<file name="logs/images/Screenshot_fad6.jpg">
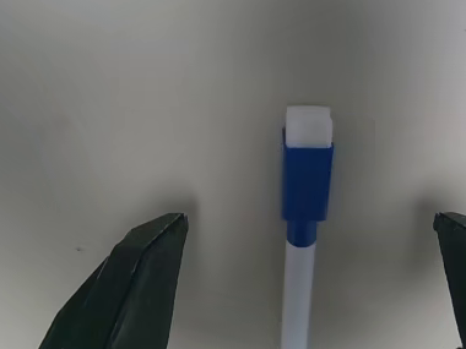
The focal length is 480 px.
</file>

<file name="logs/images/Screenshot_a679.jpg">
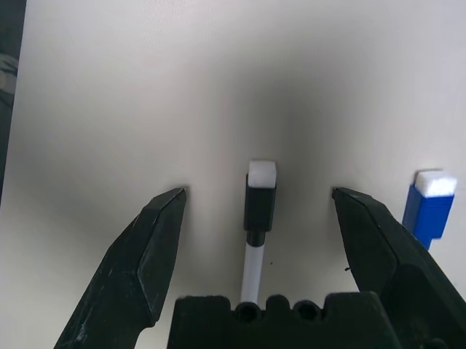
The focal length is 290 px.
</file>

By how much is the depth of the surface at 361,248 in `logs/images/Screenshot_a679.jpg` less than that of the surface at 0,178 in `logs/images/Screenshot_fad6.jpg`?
3.6 centimeters.
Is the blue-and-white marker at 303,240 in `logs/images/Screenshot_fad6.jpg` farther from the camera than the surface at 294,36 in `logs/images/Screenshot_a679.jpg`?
Yes.
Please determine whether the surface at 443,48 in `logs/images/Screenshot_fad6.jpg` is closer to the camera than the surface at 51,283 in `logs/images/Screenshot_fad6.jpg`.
Yes.
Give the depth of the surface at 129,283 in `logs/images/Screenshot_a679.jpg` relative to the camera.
7.7 centimeters.
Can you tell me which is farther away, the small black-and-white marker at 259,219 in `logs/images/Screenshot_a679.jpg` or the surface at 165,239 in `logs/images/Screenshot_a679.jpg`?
The small black-and-white marker at 259,219 in `logs/images/Screenshot_a679.jpg`.
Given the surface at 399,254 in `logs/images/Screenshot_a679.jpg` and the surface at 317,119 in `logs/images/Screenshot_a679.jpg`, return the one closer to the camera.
The surface at 399,254 in `logs/images/Screenshot_a679.jpg`.
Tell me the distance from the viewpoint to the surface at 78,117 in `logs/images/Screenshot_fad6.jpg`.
12.3 centimeters.
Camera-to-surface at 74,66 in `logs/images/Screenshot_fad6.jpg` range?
11.5 centimeters.
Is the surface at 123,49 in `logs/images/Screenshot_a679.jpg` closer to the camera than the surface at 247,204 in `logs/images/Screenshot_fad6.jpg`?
Yes.
